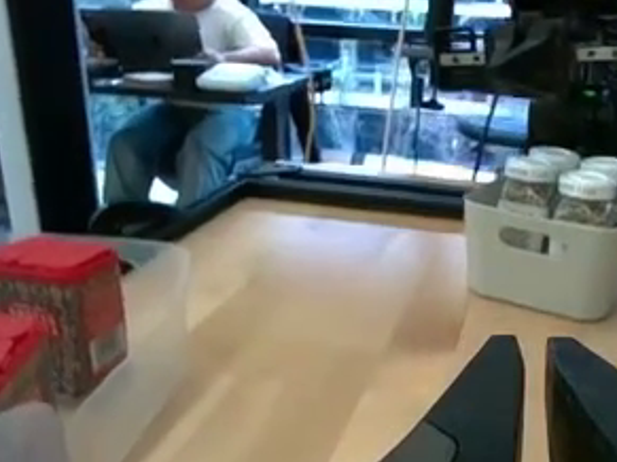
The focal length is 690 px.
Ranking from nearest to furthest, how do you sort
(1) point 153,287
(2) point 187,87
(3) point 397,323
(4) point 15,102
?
(1) point 153,287, (3) point 397,323, (4) point 15,102, (2) point 187,87

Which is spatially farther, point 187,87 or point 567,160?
point 187,87

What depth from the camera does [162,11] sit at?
99.64 inches

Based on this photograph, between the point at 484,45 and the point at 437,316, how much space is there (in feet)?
0.75

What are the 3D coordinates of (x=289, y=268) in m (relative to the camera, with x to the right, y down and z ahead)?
(-0.014, 0.033, 0.624)

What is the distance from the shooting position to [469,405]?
7.6 centimetres

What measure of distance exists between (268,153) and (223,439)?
246.9cm

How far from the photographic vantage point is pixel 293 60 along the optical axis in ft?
9.94

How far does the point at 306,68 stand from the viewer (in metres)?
2.79

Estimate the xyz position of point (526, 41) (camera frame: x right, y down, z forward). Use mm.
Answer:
(171, -150, 520)

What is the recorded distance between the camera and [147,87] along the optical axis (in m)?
2.36

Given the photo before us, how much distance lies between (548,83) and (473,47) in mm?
85

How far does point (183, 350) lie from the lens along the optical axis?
1.487ft

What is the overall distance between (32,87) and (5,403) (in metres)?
1.21

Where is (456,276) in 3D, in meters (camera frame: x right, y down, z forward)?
(0.131, 0.040, 0.594)

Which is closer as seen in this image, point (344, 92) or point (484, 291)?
point (484, 291)

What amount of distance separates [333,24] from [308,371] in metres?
2.94

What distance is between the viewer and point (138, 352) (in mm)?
382

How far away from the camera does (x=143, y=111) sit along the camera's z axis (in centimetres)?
292.3

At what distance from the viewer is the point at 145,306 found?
0.46m

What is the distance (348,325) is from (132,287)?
0.500 ft

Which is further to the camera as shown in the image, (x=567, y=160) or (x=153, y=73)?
(x=153, y=73)

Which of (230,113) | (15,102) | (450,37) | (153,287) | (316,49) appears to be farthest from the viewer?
(316,49)
